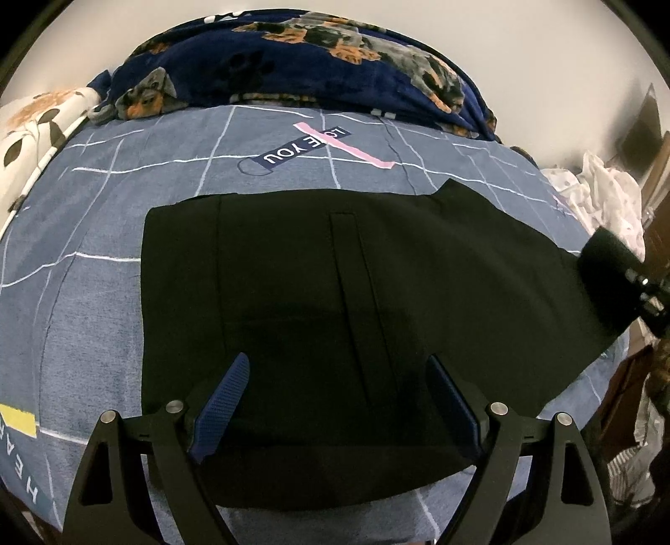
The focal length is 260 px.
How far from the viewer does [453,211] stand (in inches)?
8.38

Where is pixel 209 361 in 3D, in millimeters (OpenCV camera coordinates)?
(-56, 34, 100)

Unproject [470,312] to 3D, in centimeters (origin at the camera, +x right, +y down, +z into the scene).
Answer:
(8.7, 1.9, 14.9)

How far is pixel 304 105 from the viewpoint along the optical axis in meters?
0.307

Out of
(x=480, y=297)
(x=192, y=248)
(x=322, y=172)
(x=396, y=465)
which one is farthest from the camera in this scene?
(x=322, y=172)

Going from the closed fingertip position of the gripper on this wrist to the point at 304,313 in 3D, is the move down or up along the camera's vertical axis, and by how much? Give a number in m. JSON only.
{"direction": "up", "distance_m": 0.020}

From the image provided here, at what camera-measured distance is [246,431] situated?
0.296ft

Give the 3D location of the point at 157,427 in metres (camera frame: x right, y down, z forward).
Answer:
(-0.052, 0.042, 0.053)

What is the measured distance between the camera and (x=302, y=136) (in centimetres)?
25.8

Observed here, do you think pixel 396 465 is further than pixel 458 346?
No

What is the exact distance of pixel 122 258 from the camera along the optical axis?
13.3cm

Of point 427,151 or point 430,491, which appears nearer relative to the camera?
point 430,491

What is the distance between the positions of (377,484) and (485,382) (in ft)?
0.288

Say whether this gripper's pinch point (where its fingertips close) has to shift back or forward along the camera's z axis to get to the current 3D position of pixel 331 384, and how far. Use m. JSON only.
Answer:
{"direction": "back", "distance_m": 0.022}

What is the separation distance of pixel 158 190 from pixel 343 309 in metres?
0.188

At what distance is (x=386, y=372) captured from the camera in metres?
0.116

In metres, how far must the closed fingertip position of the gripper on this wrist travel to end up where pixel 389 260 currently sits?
0.059

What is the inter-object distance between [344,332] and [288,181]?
15.0 centimetres

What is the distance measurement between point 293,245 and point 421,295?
0.251 ft

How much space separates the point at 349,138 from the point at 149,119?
0.291 metres

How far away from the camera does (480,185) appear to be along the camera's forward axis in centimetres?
30.5

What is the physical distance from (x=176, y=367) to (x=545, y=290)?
0.992ft

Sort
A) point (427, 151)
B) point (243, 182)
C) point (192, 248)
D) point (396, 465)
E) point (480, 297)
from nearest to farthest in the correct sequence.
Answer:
point (396, 465) < point (192, 248) < point (480, 297) < point (243, 182) < point (427, 151)

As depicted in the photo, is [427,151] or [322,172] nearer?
[322,172]

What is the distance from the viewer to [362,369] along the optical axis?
0.114 meters

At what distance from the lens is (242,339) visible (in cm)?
10.9

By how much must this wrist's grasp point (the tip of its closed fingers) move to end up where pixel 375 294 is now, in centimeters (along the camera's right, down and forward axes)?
(2.1, -2.9, 0.2)
